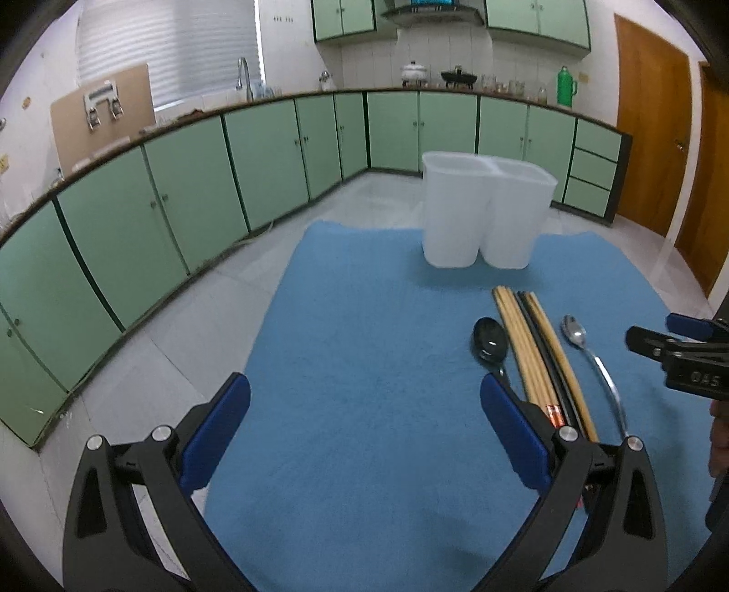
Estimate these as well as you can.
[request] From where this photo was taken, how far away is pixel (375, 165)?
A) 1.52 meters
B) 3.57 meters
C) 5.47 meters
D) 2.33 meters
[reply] D
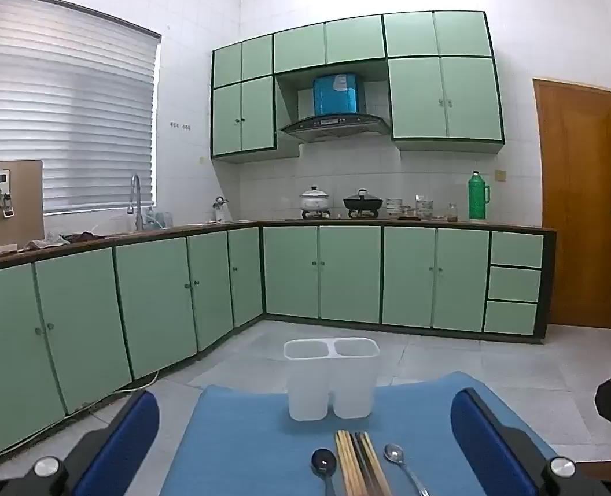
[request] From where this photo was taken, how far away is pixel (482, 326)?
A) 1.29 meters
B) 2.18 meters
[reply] B
